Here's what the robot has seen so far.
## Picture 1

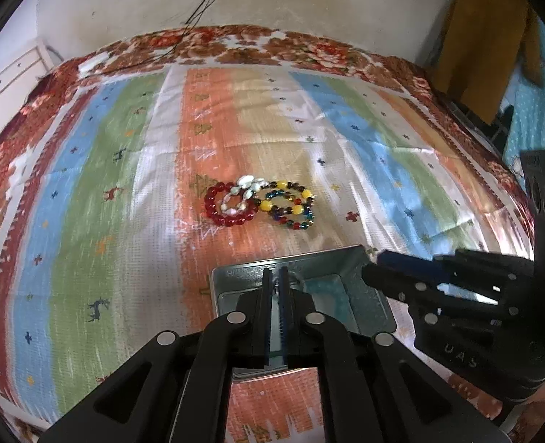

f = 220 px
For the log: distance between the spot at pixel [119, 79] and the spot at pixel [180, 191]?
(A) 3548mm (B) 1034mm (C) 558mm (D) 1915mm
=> (C) 558mm
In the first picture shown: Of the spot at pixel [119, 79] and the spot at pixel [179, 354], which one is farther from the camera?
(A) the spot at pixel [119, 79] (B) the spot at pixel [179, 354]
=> (A) the spot at pixel [119, 79]
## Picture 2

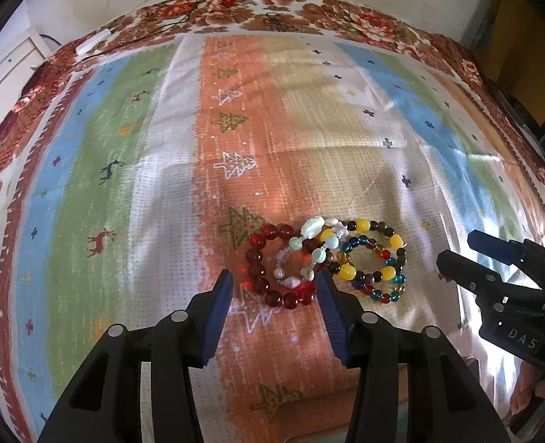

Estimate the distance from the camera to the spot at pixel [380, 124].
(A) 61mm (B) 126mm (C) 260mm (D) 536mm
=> (C) 260mm
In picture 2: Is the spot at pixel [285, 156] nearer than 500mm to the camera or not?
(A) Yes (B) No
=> (A) Yes
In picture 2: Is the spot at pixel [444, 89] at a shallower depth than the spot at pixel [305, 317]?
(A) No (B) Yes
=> (A) No
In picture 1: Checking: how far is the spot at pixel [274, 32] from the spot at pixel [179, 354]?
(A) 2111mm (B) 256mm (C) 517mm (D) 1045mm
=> (D) 1045mm
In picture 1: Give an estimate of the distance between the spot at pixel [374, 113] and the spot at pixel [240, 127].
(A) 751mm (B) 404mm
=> (B) 404mm
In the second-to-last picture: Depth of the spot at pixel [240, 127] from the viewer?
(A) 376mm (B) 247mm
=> (A) 376mm
